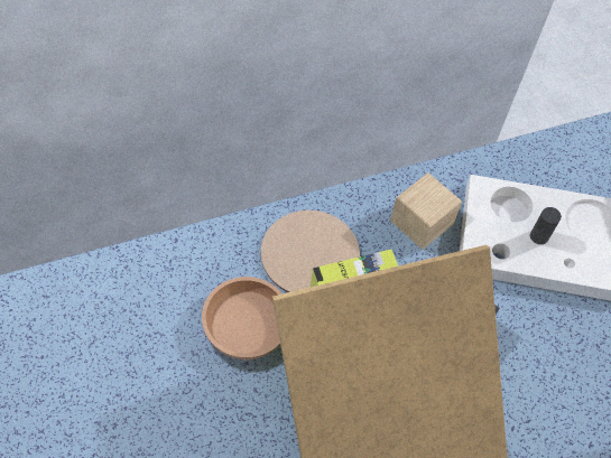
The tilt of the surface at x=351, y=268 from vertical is 90 deg.
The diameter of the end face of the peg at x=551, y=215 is 0.018 m.
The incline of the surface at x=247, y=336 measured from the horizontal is 0 deg.
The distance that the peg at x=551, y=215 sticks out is 0.038 m.
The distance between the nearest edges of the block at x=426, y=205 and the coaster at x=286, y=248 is 0.040 m.
